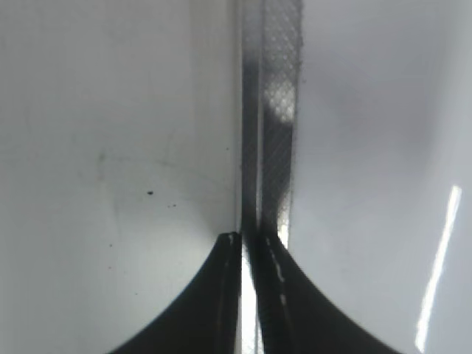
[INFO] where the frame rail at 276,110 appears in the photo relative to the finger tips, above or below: above
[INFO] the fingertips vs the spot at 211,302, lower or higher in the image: higher
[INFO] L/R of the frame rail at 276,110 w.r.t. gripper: right
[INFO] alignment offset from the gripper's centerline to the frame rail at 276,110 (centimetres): 1.0 to the right, 4.8 up
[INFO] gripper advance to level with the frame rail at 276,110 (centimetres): 0.9
